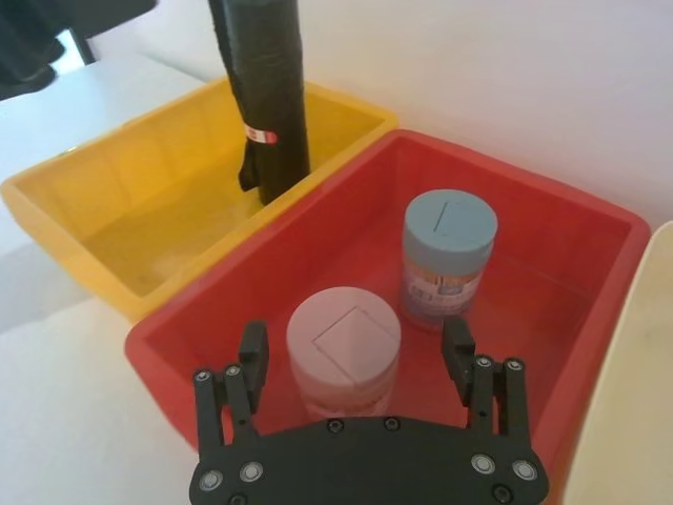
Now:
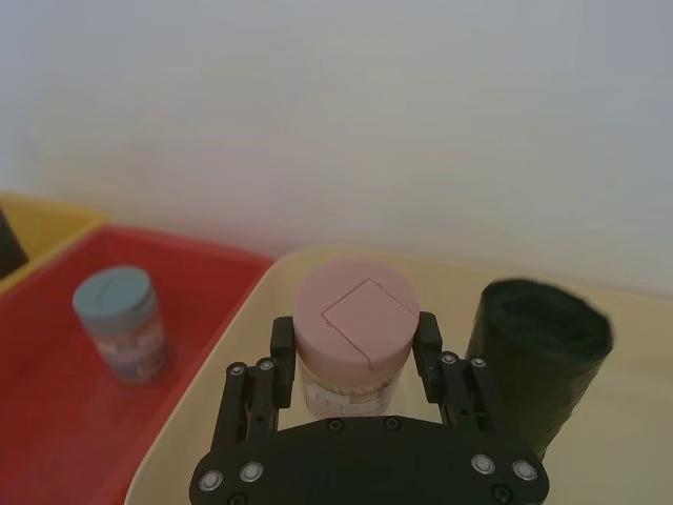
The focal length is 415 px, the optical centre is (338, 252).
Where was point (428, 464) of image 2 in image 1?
on the gripper
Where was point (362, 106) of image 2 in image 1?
out of view
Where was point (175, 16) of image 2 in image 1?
out of view
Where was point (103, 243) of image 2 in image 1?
[394, 154]
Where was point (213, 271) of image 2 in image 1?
[535, 217]
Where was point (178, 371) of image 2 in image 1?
[473, 329]
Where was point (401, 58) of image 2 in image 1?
out of view
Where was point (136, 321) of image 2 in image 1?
[472, 268]
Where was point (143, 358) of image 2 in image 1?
[453, 309]
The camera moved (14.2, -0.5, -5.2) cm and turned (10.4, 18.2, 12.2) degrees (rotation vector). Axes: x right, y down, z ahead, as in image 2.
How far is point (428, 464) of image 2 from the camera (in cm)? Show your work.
Same point in image 1: it moves with the camera, so can't triangulate
Estimated depth ≈ 10.1 cm
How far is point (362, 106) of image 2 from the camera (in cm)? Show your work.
Same point in image 1: out of view, so can't triangulate
Estimated depth ≈ 27.2 cm
